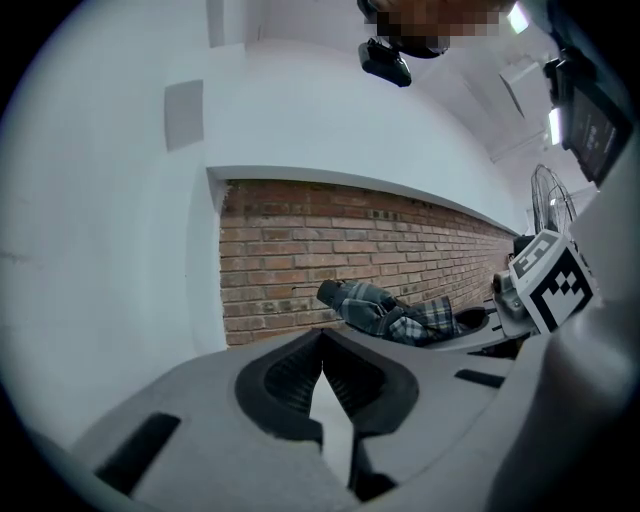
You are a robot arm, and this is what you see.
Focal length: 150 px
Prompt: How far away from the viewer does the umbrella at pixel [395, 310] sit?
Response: approx. 18.2cm

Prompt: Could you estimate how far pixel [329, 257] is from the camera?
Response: approx. 65.6cm

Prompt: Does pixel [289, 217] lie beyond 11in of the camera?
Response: yes

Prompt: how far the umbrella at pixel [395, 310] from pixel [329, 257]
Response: approx. 48.2cm

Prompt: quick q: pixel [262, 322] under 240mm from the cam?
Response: no

